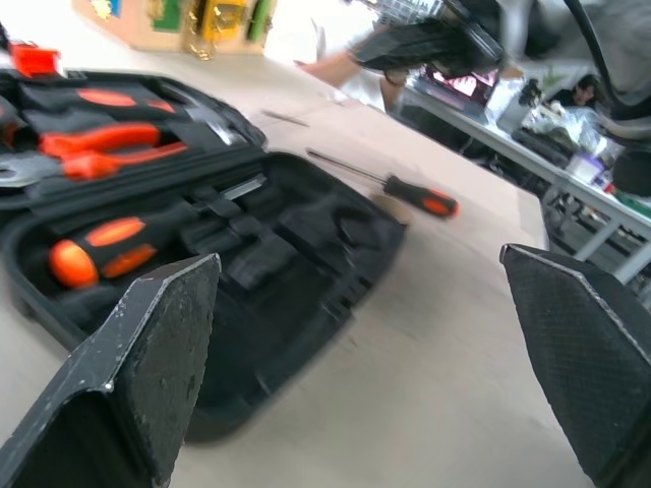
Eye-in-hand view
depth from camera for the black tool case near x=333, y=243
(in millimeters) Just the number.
286
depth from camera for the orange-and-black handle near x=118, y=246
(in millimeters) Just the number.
192
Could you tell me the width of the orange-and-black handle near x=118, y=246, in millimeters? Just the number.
27
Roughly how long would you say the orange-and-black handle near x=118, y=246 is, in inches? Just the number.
3.0
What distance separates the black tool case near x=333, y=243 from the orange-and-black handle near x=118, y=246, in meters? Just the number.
0.141
